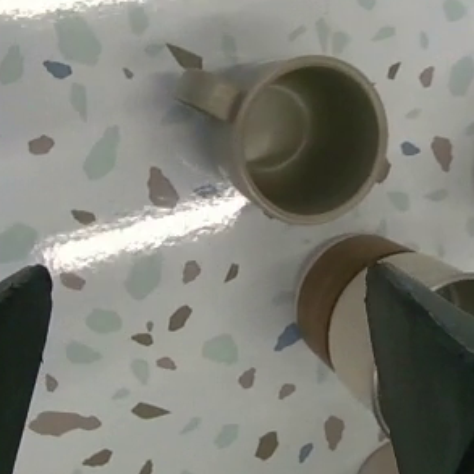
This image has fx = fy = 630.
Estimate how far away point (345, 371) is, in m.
0.267
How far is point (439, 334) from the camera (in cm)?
9.7
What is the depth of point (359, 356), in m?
0.251
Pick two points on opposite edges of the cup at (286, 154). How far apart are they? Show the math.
Actual size ≈ 6.3 cm
Opposite edges: (276, 61), (294, 222)
Size in the image = √((294 - 276)² + (222 - 61)²) = 162 px
